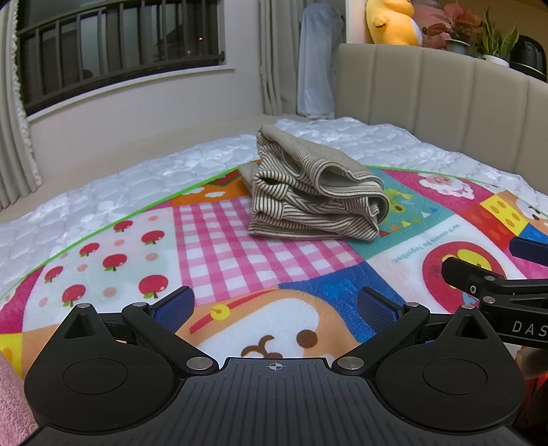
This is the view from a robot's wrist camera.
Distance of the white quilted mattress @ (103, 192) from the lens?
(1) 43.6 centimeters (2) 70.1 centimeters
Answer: 1
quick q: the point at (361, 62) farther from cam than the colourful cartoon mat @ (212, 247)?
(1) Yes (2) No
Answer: 1
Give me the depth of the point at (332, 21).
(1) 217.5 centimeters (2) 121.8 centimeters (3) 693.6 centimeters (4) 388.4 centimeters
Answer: 2
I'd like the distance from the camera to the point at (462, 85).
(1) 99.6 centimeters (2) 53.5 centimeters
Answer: 2
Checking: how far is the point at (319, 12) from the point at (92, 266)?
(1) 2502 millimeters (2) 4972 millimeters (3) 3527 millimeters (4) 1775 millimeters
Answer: 4
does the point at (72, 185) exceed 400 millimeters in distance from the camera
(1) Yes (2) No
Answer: 1
